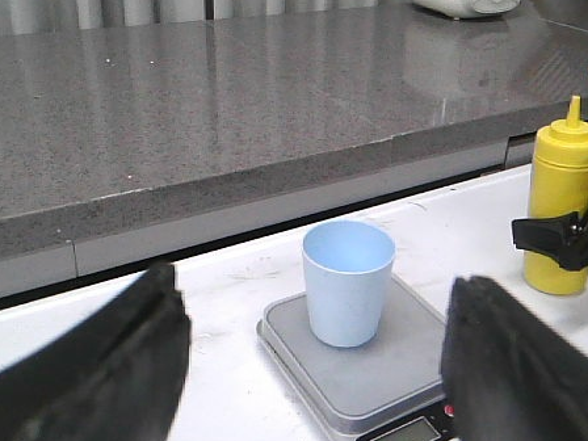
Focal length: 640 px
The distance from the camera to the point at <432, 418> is 49.5cm.
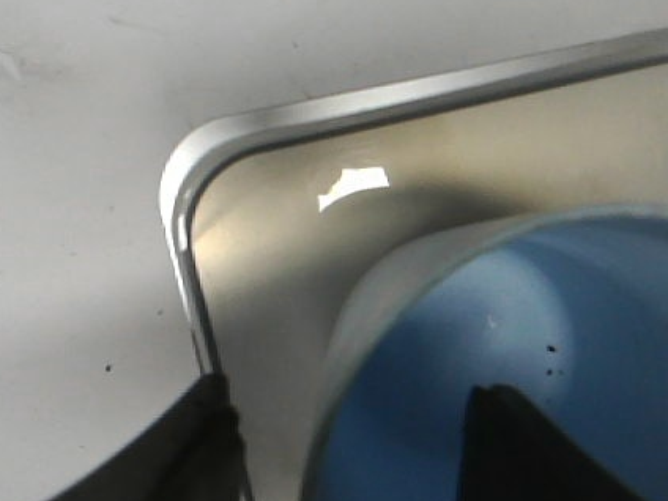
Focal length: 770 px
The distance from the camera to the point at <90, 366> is 20.3cm.
